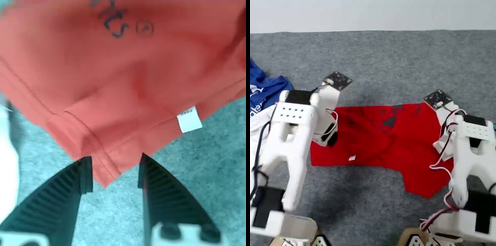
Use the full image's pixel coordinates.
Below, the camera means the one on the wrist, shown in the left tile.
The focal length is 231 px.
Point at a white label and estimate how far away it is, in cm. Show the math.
Pixel: (189, 118)
Edges: (179, 124), (199, 116)
Size in the image = √((199 − 179)² + (124 − 116)²) = 22 px
True size ≈ 1.6 cm
Distance from the camera = focal length × true size / size in the image = 231 × 1.6 / 22 = 16.8 cm
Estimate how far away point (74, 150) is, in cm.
18.5
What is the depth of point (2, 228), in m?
0.08
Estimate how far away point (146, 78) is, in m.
0.16
